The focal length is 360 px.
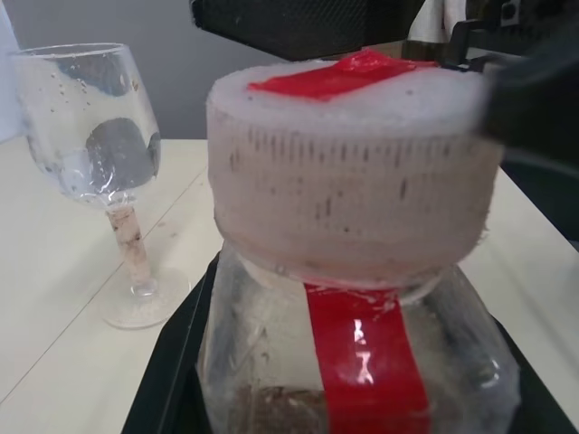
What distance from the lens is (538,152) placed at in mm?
48

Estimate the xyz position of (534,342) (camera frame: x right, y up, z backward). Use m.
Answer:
(0.162, -0.081, -0.233)

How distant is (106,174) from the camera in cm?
20.8

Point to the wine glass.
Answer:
(99, 154)

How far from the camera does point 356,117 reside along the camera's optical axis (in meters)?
0.058

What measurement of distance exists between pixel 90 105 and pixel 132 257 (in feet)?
0.381

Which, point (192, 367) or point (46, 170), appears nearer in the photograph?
point (192, 367)

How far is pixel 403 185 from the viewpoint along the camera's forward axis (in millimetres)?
61

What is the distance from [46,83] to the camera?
0.569ft

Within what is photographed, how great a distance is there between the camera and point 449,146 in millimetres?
57

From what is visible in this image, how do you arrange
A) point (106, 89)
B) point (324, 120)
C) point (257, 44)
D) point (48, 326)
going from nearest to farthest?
1. point (324, 120)
2. point (257, 44)
3. point (106, 89)
4. point (48, 326)

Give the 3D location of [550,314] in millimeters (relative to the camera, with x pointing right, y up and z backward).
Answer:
(187, -68, -251)

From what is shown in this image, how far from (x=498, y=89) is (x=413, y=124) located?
0.042 ft

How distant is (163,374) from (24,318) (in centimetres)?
28.1

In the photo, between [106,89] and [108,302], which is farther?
[108,302]

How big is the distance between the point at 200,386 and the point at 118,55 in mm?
184

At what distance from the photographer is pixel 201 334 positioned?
67mm

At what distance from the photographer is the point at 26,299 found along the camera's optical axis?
0.287 m
